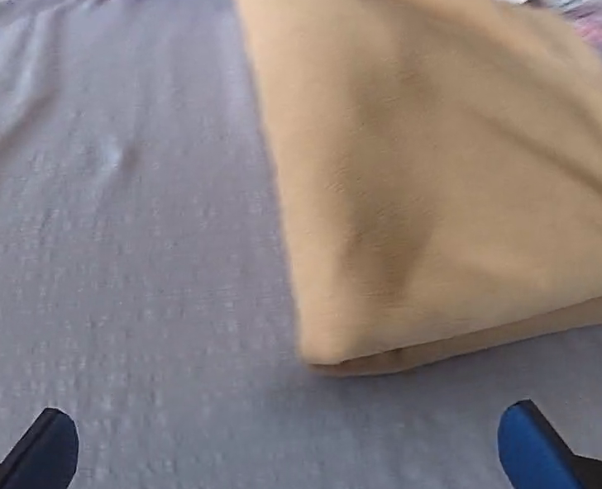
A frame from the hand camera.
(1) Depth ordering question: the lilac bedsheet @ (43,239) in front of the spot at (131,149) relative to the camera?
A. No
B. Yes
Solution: B
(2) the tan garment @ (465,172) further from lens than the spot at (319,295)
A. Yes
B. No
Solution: A
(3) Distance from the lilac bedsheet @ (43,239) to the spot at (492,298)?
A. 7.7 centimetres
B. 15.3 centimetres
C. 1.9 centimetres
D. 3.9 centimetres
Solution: B
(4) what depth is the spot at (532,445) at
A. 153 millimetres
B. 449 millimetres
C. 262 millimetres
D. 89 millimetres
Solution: D
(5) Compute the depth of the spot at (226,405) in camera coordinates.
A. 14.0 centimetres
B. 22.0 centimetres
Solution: A
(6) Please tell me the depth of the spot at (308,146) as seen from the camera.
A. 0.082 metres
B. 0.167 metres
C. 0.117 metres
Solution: B
